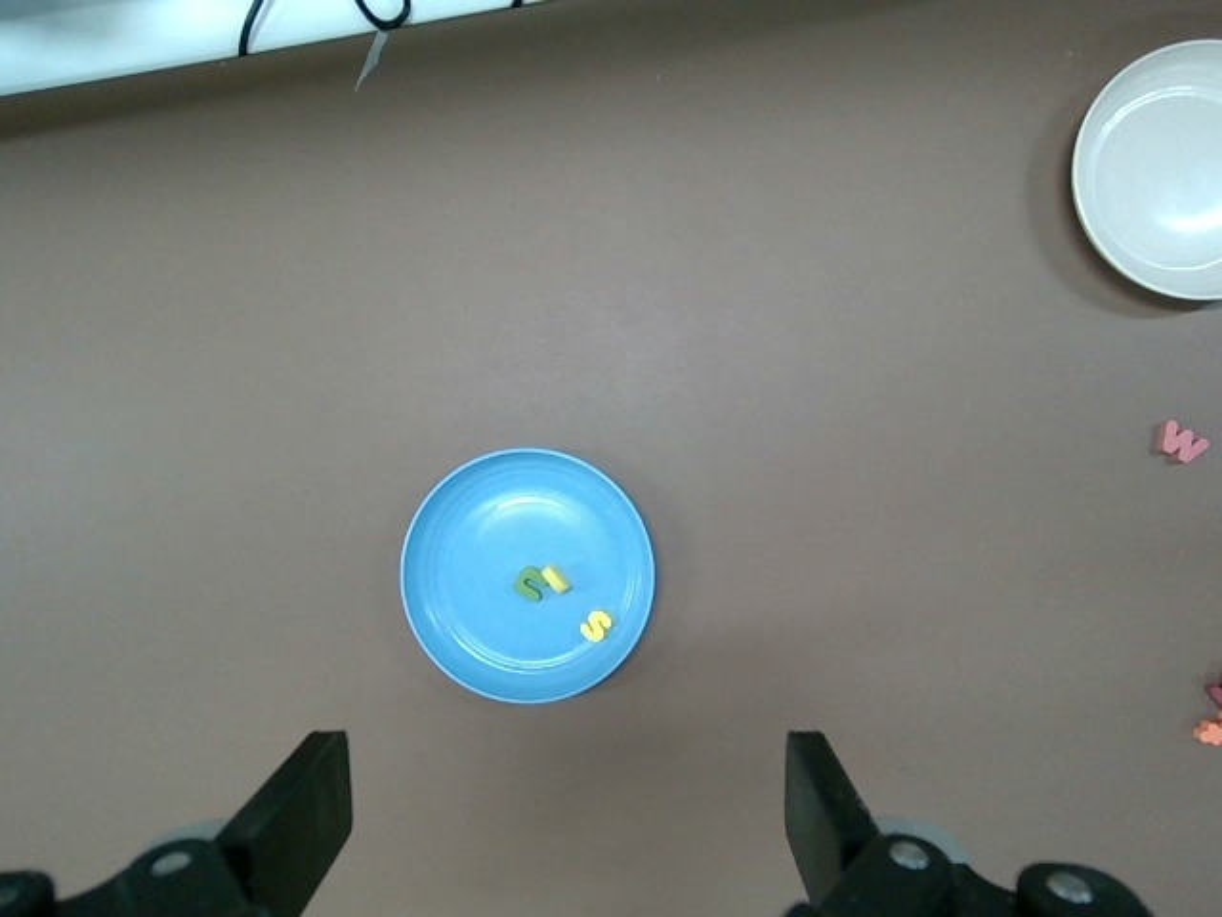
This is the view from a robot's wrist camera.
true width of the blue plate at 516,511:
20 centimeters
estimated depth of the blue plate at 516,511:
59 centimeters
